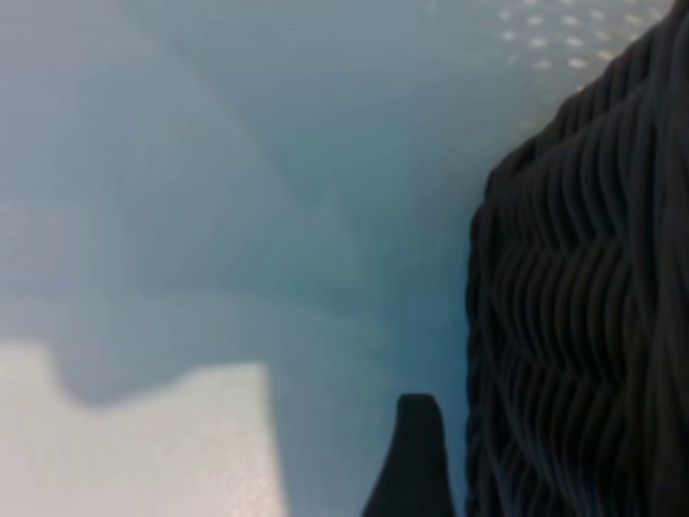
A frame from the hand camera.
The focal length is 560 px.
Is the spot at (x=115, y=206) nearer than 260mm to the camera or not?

yes

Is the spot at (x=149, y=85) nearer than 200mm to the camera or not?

yes

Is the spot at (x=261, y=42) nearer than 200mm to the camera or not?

yes

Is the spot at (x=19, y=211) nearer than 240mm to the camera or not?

yes

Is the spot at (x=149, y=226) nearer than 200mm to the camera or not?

yes

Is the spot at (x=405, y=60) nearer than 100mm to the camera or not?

no

